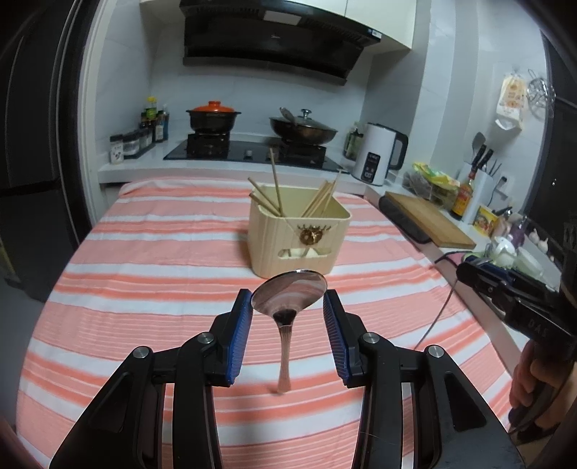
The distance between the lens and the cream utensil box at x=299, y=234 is 352mm.
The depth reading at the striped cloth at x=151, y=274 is 338mm.
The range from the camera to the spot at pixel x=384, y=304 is 381mm.
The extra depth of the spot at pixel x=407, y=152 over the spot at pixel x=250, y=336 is 591mm.
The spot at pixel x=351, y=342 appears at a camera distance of 76mm.
